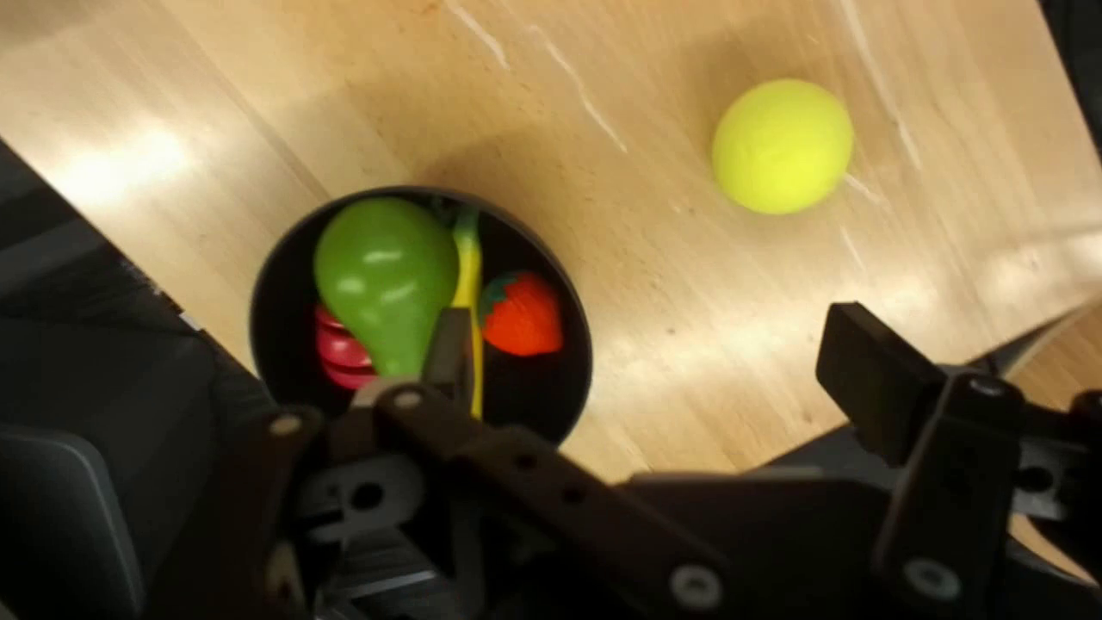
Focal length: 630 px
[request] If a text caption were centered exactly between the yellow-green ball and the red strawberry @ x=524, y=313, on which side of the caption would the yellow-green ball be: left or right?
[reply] right
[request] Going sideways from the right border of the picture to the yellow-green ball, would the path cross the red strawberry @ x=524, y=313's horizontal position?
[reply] no
